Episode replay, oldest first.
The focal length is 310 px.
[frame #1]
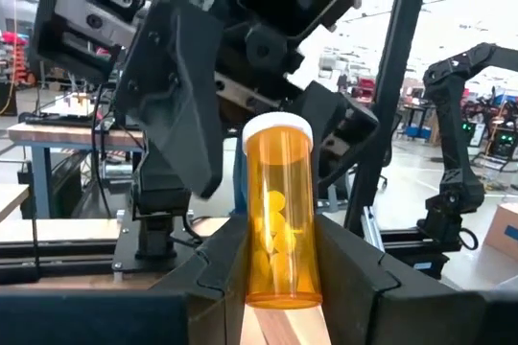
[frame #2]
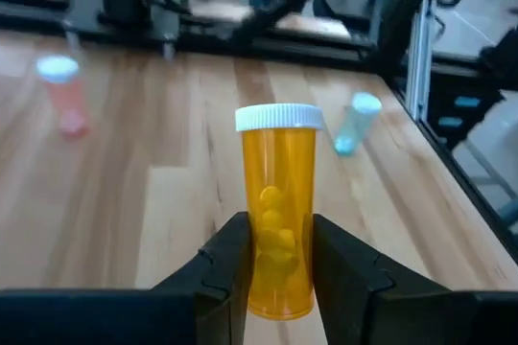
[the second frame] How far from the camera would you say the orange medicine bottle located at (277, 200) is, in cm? 8.9
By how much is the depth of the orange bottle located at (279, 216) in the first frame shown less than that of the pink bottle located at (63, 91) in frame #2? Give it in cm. 13.8
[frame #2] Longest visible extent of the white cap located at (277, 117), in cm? 2.6
